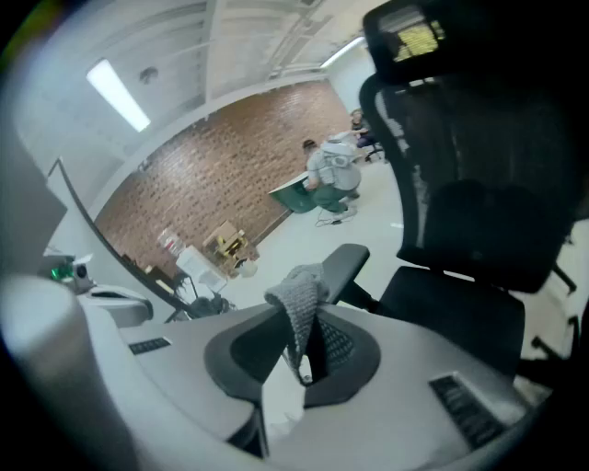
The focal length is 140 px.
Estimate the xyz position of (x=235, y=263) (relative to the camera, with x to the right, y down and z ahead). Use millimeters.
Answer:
(-945, 454, 2046)

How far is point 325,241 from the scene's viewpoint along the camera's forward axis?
5.591ft

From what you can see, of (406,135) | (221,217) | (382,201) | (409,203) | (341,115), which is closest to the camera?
(406,135)

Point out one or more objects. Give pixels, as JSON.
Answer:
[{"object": "black mesh-backed office chair", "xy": [465, 231]}, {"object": "grey knitted cloth", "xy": [296, 303]}]

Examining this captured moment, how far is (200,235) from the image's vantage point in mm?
2136

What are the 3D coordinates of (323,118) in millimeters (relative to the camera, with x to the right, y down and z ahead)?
(743, -3100, 3011)

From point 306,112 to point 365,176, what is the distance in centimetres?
217.6

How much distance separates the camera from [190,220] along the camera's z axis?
2035 mm

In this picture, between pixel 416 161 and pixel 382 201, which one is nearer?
pixel 416 161

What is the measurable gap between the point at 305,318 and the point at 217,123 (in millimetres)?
3181

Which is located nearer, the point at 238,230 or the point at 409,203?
the point at 409,203

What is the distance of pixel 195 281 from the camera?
1.42 m

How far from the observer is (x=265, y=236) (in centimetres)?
268.5

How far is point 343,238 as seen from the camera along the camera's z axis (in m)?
1.57

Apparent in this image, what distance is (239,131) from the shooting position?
2.18 meters

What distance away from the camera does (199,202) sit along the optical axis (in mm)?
2073

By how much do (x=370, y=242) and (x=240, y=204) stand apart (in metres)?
2.17

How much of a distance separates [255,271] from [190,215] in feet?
4.91
